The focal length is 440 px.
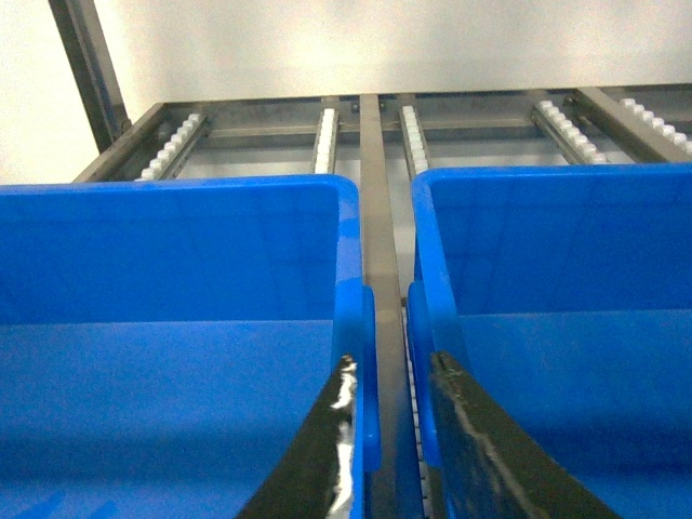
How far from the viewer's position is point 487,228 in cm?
36.4

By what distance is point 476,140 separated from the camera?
0.948 m

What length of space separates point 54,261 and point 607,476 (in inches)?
19.19

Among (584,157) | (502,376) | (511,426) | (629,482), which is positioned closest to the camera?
(511,426)

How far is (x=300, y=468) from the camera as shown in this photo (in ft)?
0.216

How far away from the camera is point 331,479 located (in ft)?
0.213

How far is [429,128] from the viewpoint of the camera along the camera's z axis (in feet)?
3.054

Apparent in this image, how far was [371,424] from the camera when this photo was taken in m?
0.205

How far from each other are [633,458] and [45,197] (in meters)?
0.501

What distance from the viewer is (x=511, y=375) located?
1.258ft

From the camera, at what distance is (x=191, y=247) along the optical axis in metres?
0.373

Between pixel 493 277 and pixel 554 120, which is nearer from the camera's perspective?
pixel 493 277

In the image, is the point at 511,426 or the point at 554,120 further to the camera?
the point at 554,120

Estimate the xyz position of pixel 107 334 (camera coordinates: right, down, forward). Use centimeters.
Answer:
(-24.7, 6.4, 42.9)

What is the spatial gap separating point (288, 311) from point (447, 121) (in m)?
0.686

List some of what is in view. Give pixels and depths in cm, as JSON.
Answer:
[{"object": "metal rail", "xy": [378, 216], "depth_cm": 56.0}]

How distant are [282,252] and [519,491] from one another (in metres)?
0.328

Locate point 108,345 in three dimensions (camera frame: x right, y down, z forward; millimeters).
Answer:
(-241, 73, 421)
